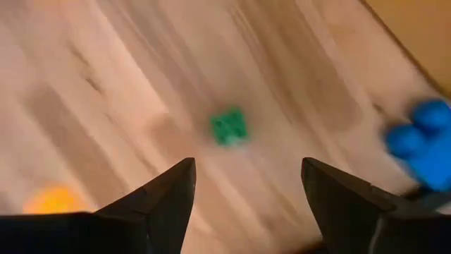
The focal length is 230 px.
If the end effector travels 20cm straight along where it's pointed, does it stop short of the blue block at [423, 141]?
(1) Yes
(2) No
(2) No
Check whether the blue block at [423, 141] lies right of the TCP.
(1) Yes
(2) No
(1) Yes
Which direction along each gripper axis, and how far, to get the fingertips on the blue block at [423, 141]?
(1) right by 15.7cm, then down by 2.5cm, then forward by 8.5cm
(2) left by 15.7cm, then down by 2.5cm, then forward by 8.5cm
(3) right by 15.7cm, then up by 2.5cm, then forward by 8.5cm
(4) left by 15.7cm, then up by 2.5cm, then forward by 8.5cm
(1) right by 15.7cm, then down by 2.5cm, then forward by 8.5cm
